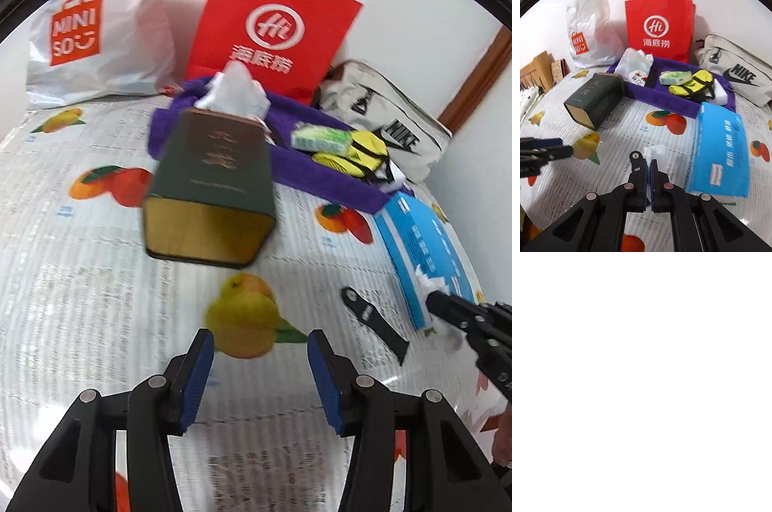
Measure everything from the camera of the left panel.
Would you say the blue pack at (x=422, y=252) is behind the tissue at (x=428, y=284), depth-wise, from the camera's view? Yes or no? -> yes
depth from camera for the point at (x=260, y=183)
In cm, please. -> Depth: 14.6cm.
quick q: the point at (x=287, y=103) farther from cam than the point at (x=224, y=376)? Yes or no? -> yes
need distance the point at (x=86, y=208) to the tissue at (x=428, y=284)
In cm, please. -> Somewhere around 28.3cm.
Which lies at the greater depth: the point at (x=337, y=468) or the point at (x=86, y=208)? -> The point at (x=86, y=208).
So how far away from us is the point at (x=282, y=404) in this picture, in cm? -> Maybe 13.5cm.
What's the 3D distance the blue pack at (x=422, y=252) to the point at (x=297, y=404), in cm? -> Around 20.1cm.
